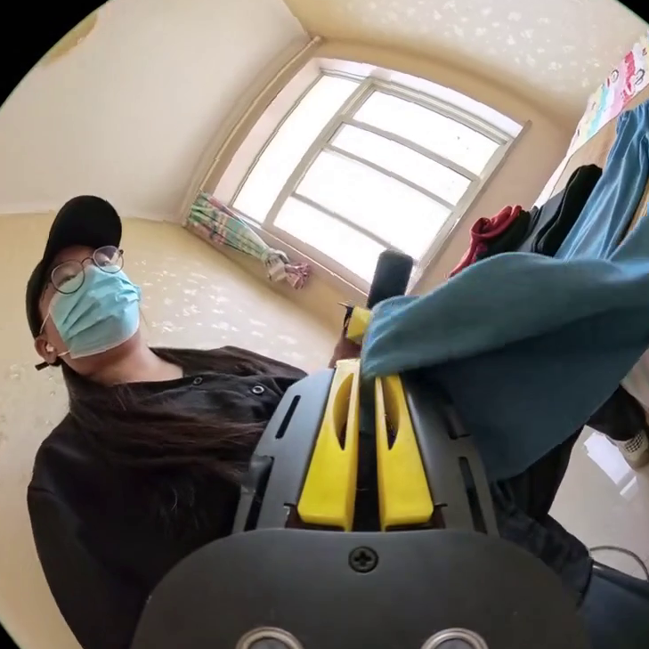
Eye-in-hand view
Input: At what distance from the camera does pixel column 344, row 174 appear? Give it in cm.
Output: Approximately 201.0 centimeters.
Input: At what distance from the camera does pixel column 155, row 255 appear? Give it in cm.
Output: Approximately 144.3 centimeters.
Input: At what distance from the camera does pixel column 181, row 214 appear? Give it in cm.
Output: Approximately 234.6 centimeters.
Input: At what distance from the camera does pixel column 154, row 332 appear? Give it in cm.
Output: Approximately 85.0 centimeters.
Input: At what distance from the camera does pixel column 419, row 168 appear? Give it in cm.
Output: Approximately 174.5 centimeters.
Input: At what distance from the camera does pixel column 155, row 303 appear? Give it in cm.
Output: Approximately 102.1 centimeters.
